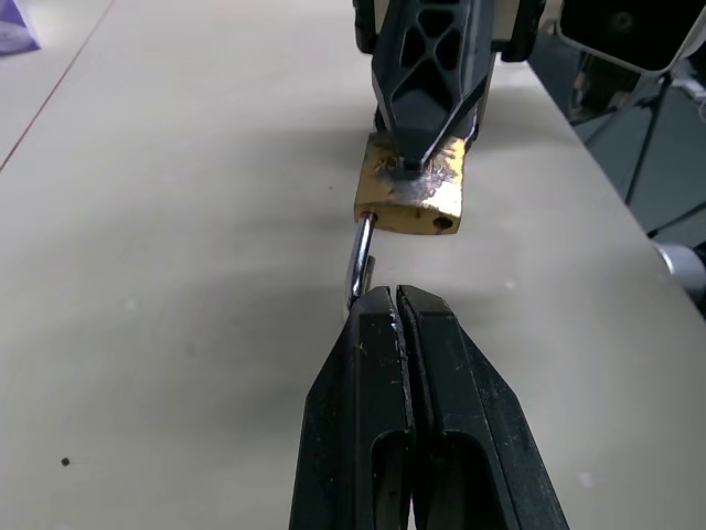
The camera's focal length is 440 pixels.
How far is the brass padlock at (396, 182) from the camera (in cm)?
10.3
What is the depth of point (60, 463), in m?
0.15
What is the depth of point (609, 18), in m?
0.14
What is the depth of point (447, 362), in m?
0.07
